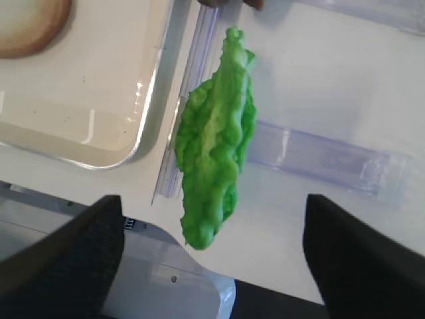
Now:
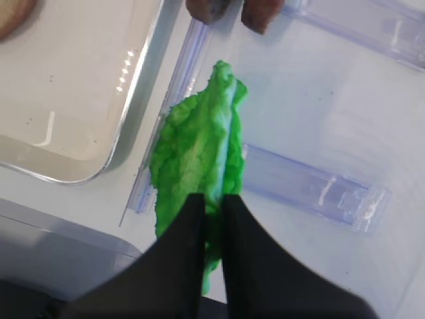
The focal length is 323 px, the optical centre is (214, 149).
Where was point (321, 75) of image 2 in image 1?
[326, 50]
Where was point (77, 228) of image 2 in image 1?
hidden
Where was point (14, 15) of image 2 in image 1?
[50, 25]
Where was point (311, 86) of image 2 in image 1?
[318, 61]
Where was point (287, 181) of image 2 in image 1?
[306, 155]
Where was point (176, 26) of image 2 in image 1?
[189, 22]
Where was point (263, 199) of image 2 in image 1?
[284, 175]
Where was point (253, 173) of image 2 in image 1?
[272, 150]
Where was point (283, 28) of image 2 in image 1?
[286, 11]
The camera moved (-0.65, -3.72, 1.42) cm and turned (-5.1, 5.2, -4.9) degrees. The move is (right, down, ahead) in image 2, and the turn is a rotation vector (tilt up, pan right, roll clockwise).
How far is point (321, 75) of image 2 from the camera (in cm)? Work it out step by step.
Same point in image 1: (326, 50)
Lens distortion: small
With the camera's turn undone = (326, 50) rotated by (5.1, -5.2, 4.9) degrees = (306, 30)
Shift in y = 30 - 75 = -45 px
Pixels from centre = 30 - 149 = -119 px
Depth = (focal length × move down - pixels from centre × move ahead) / shift = (323 × (-3.72) - (-119) × 1.42) / (-45) = (-1201.56 - (-168.98)) / (-45) = -1032.58 / (-45) = 22.9 cm
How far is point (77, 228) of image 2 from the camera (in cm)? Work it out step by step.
Same point in image 1: hidden, so can't triangulate
Estimated depth ≈ 49.1 cm
